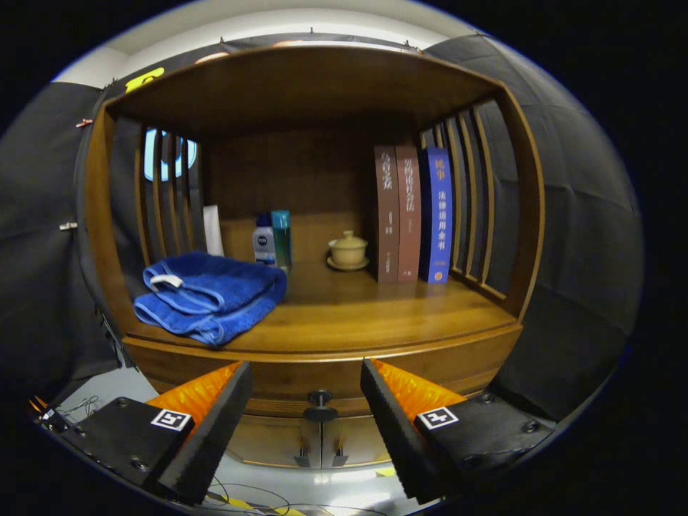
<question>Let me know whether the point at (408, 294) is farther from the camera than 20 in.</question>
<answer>No</answer>
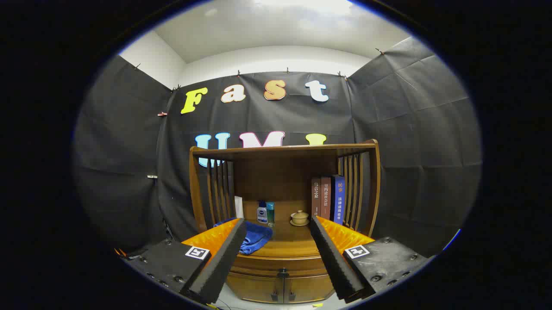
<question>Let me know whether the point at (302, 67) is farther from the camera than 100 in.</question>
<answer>No</answer>
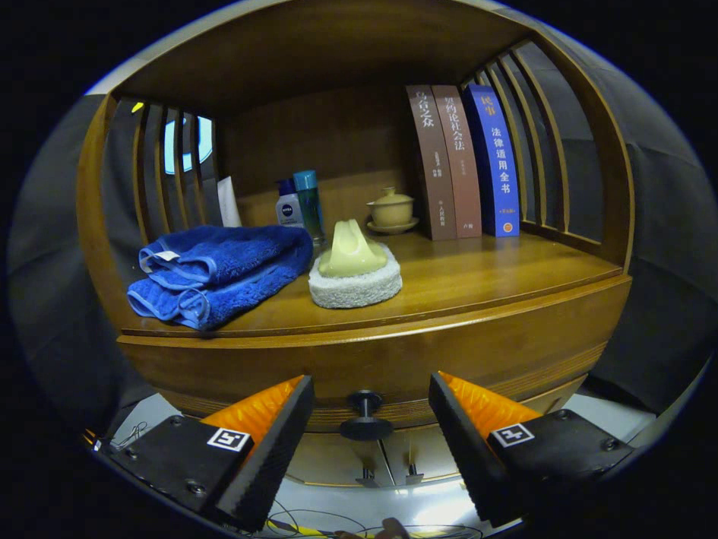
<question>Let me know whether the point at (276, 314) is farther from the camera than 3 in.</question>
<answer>Yes</answer>
